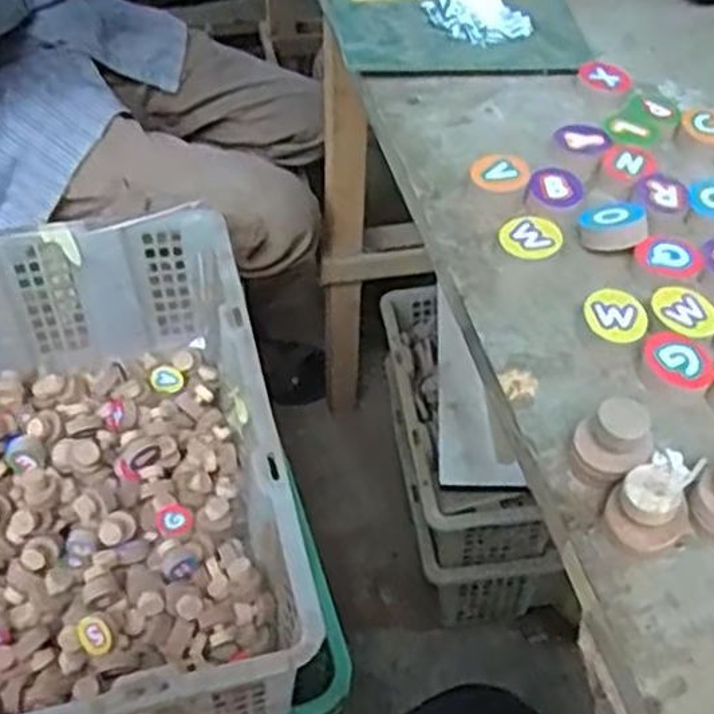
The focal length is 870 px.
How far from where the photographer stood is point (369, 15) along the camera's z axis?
518 millimetres

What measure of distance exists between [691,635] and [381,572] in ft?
2.910

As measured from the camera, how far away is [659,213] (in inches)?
15.85

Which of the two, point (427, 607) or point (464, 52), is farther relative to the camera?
point (427, 607)

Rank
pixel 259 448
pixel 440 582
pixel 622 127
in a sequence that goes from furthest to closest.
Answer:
1. pixel 440 582
2. pixel 259 448
3. pixel 622 127

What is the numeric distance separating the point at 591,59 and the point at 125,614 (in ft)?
1.793

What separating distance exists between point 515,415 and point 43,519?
54.9cm

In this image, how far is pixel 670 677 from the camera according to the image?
0.274 meters

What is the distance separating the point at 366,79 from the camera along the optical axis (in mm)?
491

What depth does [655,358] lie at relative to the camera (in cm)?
35.1

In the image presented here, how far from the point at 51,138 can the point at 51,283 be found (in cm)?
16.5

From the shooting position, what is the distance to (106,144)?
0.947 metres

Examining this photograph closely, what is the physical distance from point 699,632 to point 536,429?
9.5 cm

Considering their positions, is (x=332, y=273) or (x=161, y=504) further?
(x=332, y=273)

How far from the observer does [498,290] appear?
38.8cm

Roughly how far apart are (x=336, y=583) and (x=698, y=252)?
85.8 cm

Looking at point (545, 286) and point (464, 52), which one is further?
point (464, 52)

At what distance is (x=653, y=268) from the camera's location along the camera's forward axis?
15.32 inches

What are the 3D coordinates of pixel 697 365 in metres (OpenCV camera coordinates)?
(0.140, 0.003, 0.347)

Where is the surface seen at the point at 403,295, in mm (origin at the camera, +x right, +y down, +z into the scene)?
(63, -80, 1127)

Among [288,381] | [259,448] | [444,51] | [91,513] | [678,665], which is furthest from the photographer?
[288,381]

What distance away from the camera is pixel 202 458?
82.4cm

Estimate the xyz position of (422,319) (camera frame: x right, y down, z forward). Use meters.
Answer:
(0.088, -0.049, 1.135)
